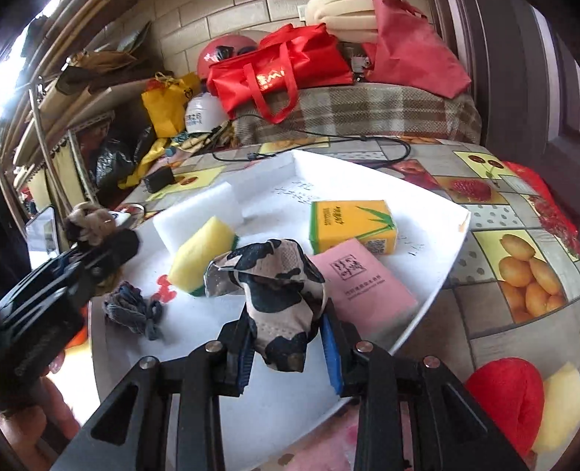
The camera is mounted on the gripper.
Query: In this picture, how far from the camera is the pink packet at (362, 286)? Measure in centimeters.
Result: 13.1
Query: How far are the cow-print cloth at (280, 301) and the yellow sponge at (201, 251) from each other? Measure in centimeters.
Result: 8.7
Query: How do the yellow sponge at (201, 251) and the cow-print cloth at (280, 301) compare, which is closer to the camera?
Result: cow-print cloth
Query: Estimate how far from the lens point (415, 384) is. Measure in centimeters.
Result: 5.9
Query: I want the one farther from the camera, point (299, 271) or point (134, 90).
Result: point (134, 90)
